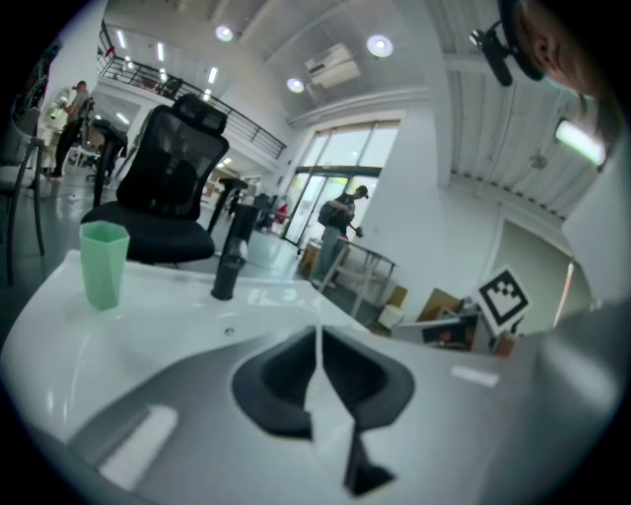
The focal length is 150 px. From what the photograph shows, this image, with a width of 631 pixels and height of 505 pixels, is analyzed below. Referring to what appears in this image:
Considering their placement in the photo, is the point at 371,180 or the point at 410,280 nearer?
the point at 410,280

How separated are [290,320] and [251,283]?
0.427 ft

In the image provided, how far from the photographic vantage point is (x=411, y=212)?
2321 mm

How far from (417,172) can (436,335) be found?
10.628ft

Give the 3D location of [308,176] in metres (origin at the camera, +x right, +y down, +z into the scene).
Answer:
(-0.283, -2.480, 4.489)

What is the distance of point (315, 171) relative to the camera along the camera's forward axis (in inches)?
170.22

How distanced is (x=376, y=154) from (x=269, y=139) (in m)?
3.955

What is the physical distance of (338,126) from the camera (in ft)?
13.563

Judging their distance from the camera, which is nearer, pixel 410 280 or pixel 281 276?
pixel 281 276

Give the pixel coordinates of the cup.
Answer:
[103,262]

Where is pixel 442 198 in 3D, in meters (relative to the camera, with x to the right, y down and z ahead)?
(2.143, -0.926, 2.023)

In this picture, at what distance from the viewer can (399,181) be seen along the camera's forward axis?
2507 millimetres

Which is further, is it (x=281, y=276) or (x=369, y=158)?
(x=369, y=158)

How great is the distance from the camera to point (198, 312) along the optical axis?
0.627 feet

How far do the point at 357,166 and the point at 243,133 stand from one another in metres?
4.016

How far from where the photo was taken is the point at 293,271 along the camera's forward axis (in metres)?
2.265

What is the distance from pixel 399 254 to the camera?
2346 millimetres

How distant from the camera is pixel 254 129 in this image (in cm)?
413.3
